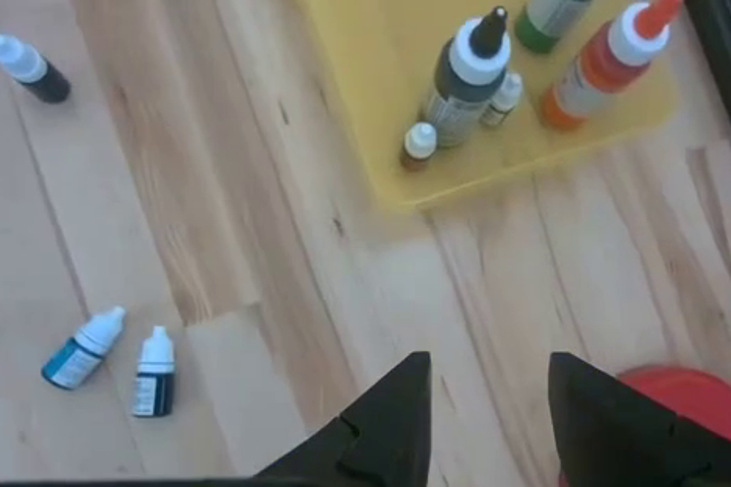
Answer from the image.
Operator: To lose sight of the small white-capped bottle at pixel column 71, row 366 as quickly as possible by panning, which way should the camera go, left or right?
Robot: right
Operator: Of two statements, 'the dark white-capped dropper bottle at pixel column 19, row 56 is left of the centre' and 'the dark white-capped dropper bottle at pixel column 19, row 56 is right of the centre', which is true, the first or the second?
Robot: the first
